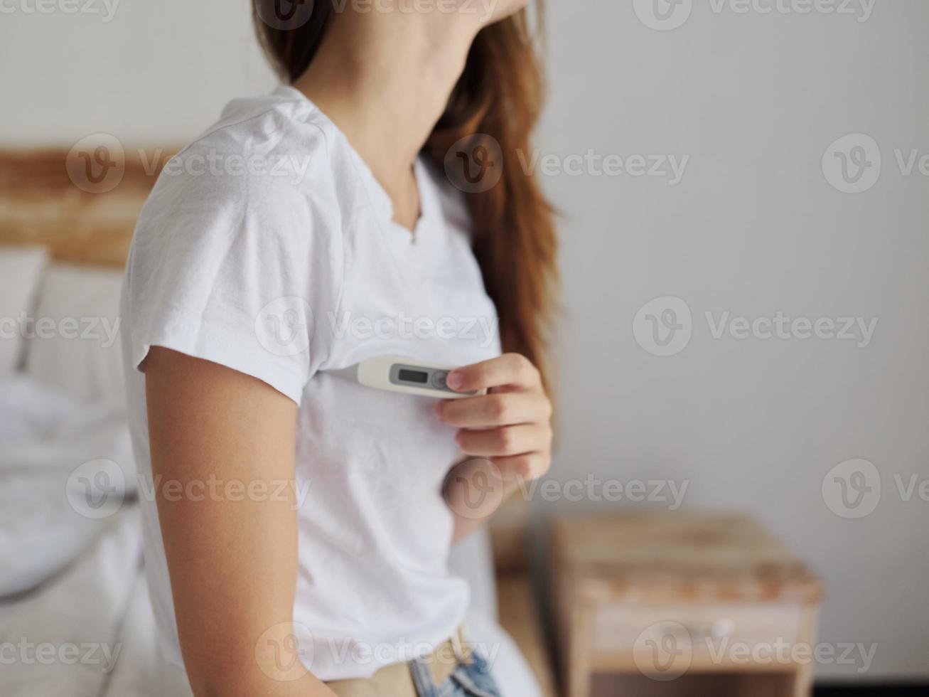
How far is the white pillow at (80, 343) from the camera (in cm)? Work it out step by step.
Opposite edges: (74, 266), (74, 394)
Physical size: about 27.7 cm
Size in the image = 394 - 266 = 128 px
Focal length: about 750 px
Depth = focal length * physical size / size in the image = 750 * 27.7 / 128 = 162.3 cm
